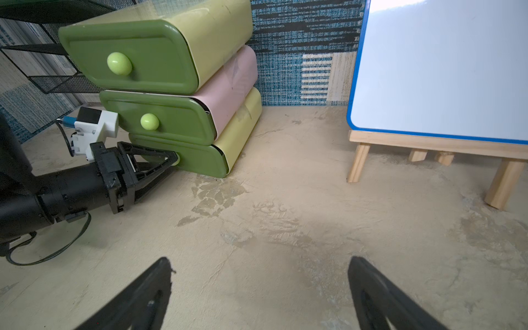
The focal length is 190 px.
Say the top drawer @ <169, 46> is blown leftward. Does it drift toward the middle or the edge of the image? the edge
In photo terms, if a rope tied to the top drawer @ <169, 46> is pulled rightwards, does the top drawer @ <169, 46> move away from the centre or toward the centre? toward the centre
